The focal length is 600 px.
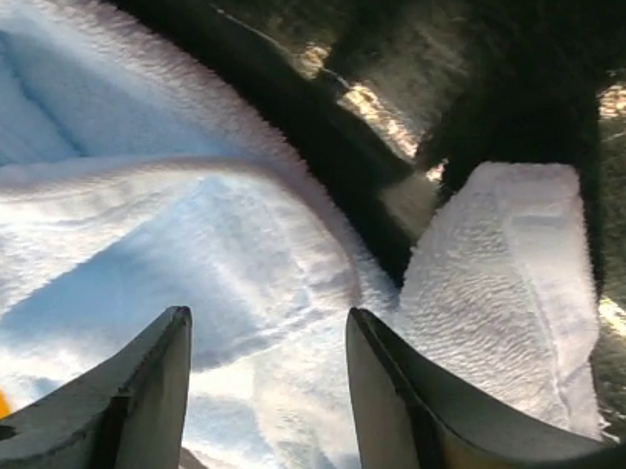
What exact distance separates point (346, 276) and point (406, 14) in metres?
0.066

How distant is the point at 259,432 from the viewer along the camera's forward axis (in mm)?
279

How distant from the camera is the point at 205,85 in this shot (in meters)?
0.143

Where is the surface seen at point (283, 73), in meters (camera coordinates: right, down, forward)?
(-0.007, -0.038, 0.142)

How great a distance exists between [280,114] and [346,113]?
0.059 feet

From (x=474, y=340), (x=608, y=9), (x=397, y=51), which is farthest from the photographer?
(x=474, y=340)

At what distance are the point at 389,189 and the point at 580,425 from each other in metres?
0.100

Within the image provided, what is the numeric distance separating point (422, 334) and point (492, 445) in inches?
3.75

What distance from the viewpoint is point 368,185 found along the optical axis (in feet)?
0.522

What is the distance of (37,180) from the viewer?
13.6 centimetres

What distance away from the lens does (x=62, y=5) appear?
0.433 feet

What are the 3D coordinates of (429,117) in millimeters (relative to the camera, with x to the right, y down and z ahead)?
(26, -26, 137)

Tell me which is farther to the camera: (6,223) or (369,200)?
(369,200)

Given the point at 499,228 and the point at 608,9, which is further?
the point at 499,228

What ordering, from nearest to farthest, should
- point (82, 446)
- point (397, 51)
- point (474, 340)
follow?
point (82, 446) → point (397, 51) → point (474, 340)

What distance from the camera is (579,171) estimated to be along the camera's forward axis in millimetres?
133

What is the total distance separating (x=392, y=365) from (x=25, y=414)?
6.0 centimetres

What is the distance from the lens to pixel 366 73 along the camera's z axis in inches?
5.29

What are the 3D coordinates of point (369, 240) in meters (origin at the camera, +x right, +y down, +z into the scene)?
(0.016, 0.002, 0.175)

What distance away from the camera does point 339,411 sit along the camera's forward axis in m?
0.201

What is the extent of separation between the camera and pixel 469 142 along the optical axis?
138mm

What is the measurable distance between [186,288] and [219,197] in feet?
0.112

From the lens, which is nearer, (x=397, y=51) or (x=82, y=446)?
(x=82, y=446)
